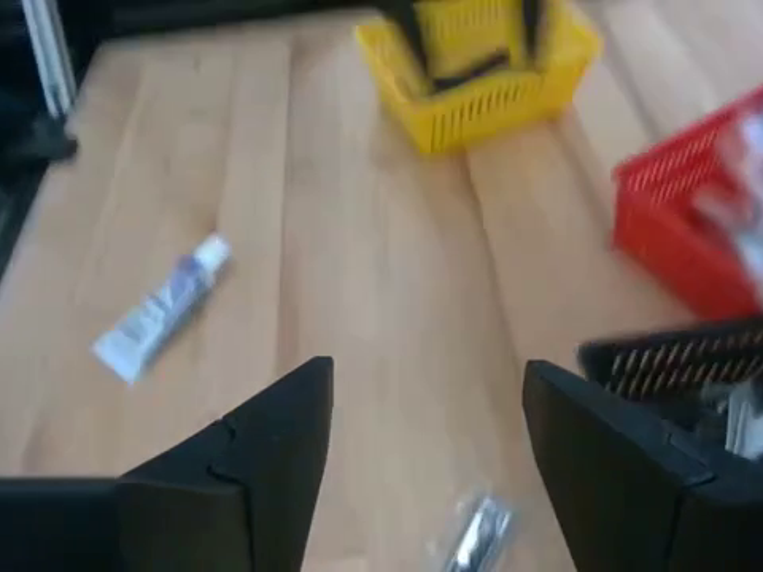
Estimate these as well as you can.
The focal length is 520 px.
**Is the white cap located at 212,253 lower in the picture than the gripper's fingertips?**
No.

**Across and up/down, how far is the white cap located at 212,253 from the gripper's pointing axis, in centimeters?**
Left: 12.4 centimetres, down: 3.9 centimetres.

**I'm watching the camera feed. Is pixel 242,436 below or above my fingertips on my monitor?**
Below.

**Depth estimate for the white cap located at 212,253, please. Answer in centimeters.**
33.1 centimetres.

